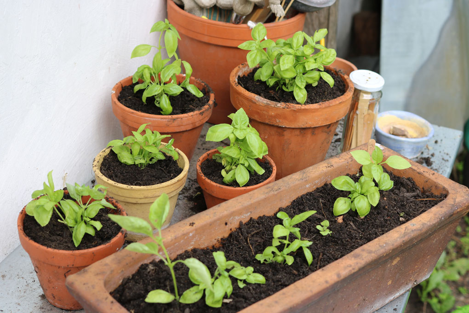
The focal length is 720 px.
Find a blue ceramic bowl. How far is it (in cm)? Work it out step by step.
Location: (401, 142)
Edges: (374, 130), (429, 139)
Span in pixels = sqrt((429 - 374)**2 + (139 - 130)**2) = 56 px
Actual span ~ 9.3 cm
Depth = focal length * actual span / span in pixels = 720 * 9.3 / 56 = 119.6 cm
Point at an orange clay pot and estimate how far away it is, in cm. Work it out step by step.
Location: (291, 124)
Edges: (231, 101), (331, 139)
Span in pixels = sqrt((331 - 231)**2 + (139 - 101)**2) = 107 px
Actual span ~ 15.9 cm
Depth = focal length * actual span / span in pixels = 720 * 15.9 / 107 = 107.0 cm
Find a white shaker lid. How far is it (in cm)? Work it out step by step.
Location: (367, 80)
Edges: (349, 75), (383, 85)
Span in pixels = sqrt((383 - 349)**2 + (85 - 75)**2) = 35 px
Actual span ~ 5.8 cm
Depth = focal length * actual span / span in pixels = 720 * 5.8 / 35 = 119.3 cm
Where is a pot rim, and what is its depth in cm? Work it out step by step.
Location: (288, 104)
Edges: (230, 83), (351, 97)
Span in pixels = sqrt((351 - 230)**2 + (97 - 83)**2) = 122 px
Actual span ~ 18.1 cm
Depth = focal length * actual span / span in pixels = 720 * 18.1 / 122 = 106.8 cm
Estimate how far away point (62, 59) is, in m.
1.01
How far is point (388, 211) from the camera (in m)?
0.97
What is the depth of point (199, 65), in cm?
120.7
